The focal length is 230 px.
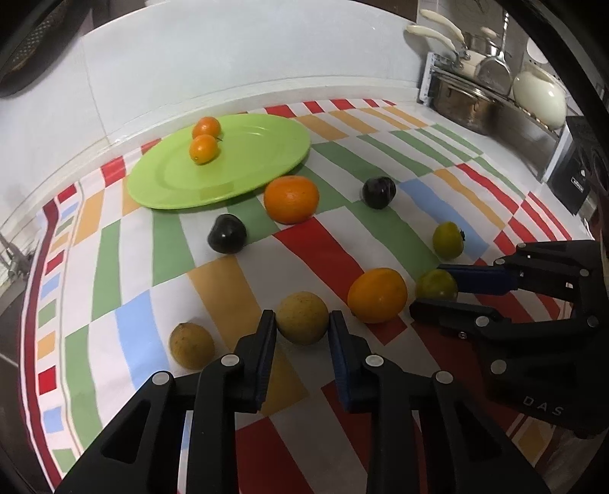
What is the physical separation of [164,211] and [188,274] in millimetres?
87

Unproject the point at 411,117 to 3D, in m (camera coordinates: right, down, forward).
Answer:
(0.223, -0.286, 0.374)

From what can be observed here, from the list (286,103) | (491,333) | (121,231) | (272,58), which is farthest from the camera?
(286,103)

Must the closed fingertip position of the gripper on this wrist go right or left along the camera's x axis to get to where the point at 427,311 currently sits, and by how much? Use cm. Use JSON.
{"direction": "right", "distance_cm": 7.1}

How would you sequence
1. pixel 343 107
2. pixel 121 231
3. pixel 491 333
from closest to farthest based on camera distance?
1. pixel 491 333
2. pixel 121 231
3. pixel 343 107

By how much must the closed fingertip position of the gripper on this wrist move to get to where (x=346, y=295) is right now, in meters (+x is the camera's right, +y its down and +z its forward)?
(0.029, -0.011, 0.014)

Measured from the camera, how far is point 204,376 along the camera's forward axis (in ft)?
0.223

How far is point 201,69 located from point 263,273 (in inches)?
12.97

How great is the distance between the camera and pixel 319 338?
0.380 feet

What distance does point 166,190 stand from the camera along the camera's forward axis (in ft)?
0.649

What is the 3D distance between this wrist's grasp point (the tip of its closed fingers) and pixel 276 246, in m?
0.060

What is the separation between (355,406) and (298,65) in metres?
0.464

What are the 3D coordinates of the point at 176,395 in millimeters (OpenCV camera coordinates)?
(-43, 48, 62)

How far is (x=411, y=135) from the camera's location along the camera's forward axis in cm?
31.1

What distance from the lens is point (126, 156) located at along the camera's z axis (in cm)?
25.1

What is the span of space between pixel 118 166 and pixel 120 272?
21.2cm

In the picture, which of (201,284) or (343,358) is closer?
(343,358)

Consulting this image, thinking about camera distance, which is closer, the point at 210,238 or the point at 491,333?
the point at 491,333

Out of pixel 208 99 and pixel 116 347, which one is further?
pixel 208 99

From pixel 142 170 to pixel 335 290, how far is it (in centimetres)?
25.7

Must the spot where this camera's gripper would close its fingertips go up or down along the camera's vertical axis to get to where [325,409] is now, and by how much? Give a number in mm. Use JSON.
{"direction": "down", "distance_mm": 45}

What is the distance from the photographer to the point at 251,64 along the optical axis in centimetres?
27.3

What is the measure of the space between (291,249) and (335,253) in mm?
31

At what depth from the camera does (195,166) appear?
23.4 centimetres

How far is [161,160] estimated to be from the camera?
23.7cm

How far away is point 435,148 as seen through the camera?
29.1cm

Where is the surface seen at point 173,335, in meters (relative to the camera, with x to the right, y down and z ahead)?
(-0.069, 0.042, 0.107)
